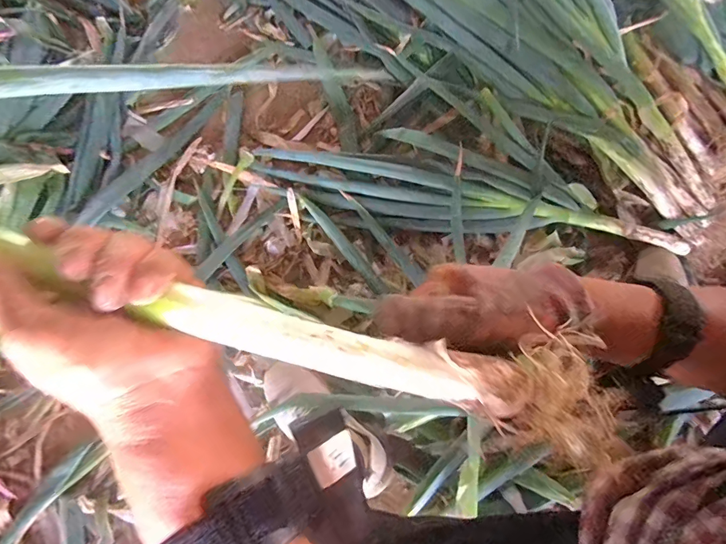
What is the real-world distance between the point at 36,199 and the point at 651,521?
37.52 inches

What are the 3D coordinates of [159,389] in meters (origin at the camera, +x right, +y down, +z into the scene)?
(-0.090, 0.053, 0.196)

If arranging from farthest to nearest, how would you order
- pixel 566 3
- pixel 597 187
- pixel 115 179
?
pixel 115 179 > pixel 597 187 > pixel 566 3

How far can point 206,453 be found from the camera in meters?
0.195

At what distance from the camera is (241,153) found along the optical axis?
860 millimetres

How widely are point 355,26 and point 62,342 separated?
93.9 cm

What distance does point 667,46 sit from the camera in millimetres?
704

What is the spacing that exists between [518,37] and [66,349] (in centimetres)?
80.8

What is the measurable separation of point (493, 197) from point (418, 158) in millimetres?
163

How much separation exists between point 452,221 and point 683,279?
1.393ft

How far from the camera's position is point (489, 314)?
0.216 m

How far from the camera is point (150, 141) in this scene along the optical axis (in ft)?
2.929

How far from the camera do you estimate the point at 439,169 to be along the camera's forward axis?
0.763 meters

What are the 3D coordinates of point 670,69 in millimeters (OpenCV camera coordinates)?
(544, -358, 700)

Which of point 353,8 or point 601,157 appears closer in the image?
point 601,157

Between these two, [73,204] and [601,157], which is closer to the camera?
[601,157]

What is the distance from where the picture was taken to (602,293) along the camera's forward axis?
256 millimetres

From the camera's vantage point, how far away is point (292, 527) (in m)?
0.198

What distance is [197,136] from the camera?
0.891 meters

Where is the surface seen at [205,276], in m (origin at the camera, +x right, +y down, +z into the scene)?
(-0.277, 0.008, 0.774)

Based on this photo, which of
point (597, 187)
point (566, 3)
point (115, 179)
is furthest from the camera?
point (115, 179)

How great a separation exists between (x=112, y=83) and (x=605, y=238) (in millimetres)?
758
